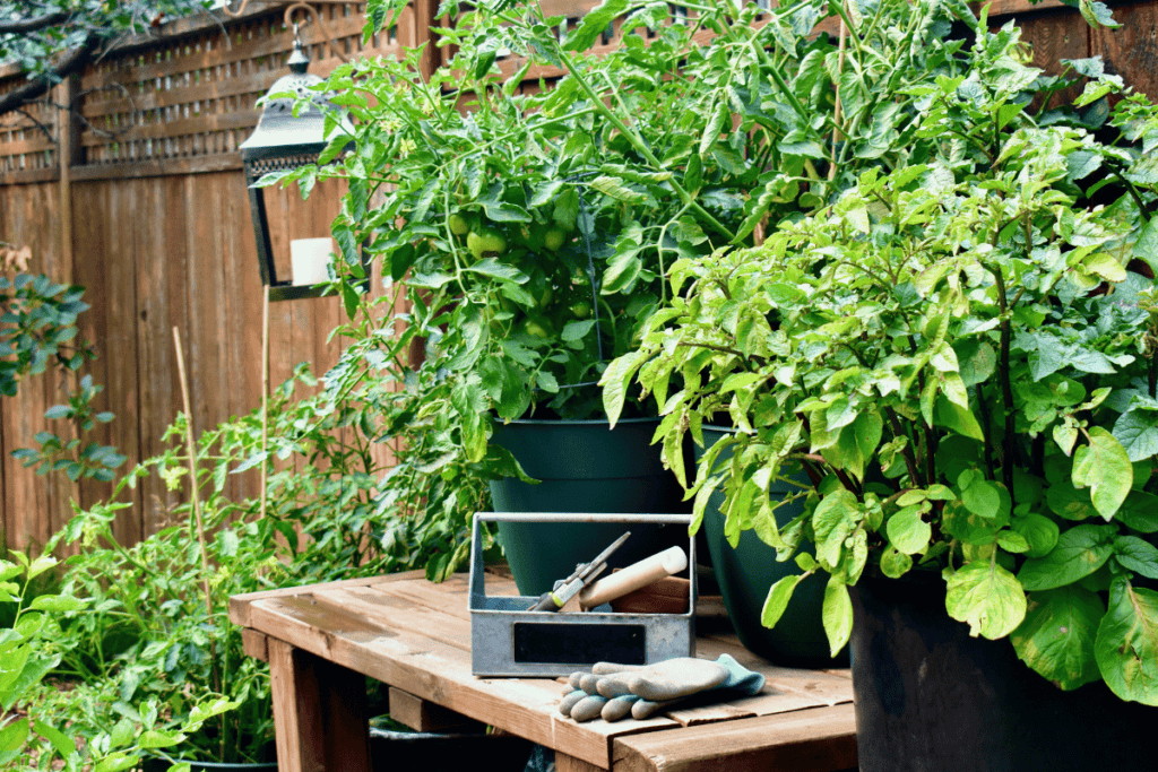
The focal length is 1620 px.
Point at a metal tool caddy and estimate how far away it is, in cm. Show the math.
Location: (563, 630)
Edges: (471, 618), (692, 614)
Span in the image = sqrt((692 - 471)^2 + (618 - 614)^2) = 221 px
Real span ≈ 27.9 cm
Distance = focal length * real span / span in the image = 1620 * 27.9 / 221 = 204.5 cm
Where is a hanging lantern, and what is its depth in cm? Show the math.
Location: (292, 154)
Edges: (294, 25), (294, 297)
Span in the image = 297 - 25 = 272 px
Real span ≈ 55.6 cm
Distance = focal length * real span / span in the image = 1620 * 55.6 / 272 = 331.1 cm
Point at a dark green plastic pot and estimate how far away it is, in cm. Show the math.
Location: (760, 577)
Edges: (705, 428), (806, 667)
Span in the image = sqrt((806 - 705)^2 + (667 - 428)^2) = 259 px
Real span ≈ 32.9 cm
Distance = focal length * real span / span in the image = 1620 * 32.9 / 259 = 205.8 cm
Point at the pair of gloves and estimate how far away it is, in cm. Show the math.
Location: (655, 686)
Edges: (560, 703), (761, 675)
Span in the image = sqrt((761 - 560)^2 + (703 - 675)^2) = 203 px
Real span ≈ 23.7 cm
Distance = focal length * real span / span in the image = 1620 * 23.7 / 203 = 189.1 cm
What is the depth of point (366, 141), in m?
2.235
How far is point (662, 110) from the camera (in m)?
2.351
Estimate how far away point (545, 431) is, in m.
2.231
